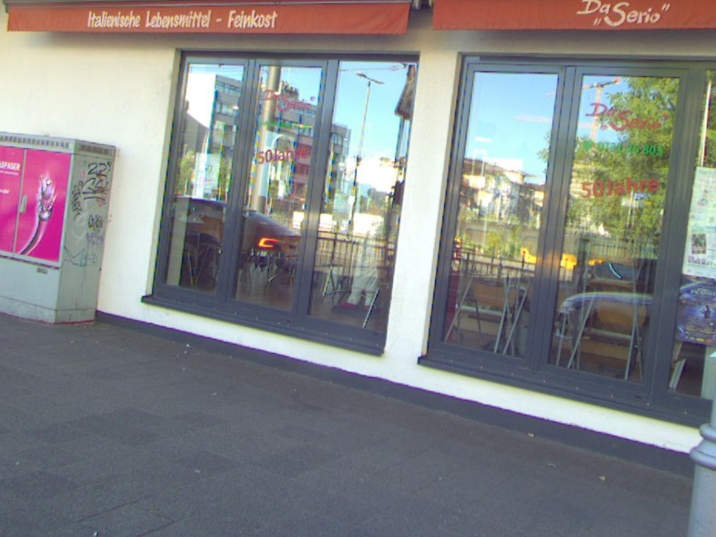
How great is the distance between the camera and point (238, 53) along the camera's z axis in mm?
7546

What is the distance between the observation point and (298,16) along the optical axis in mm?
6642

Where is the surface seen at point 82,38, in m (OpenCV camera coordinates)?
(-2.88, -2.32, 8.53)

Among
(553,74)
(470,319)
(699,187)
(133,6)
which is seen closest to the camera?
(699,187)

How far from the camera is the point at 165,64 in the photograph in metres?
7.91

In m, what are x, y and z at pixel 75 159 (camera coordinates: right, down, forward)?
(-2.69, -1.01, 7.84)

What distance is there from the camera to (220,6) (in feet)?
23.2

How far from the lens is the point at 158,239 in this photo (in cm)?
803

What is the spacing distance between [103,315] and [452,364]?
3769 mm

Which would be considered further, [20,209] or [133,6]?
[20,209]

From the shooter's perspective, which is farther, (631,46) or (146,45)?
(146,45)

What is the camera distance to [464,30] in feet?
19.3

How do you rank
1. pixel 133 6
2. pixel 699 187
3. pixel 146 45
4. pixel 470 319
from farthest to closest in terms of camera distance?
pixel 146 45, pixel 133 6, pixel 470 319, pixel 699 187

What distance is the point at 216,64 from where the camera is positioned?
301 inches

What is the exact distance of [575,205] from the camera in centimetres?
608

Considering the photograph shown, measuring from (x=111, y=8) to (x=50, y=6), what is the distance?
0.83 meters

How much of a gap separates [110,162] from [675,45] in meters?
5.38

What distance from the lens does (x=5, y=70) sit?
916cm

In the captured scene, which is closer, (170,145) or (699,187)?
(699,187)

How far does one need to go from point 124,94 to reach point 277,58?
1863 millimetres

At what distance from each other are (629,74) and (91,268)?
211 inches

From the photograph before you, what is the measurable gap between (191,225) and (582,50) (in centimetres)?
484

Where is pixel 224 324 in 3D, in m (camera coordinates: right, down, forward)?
(-1.20, 0.48, 7.47)
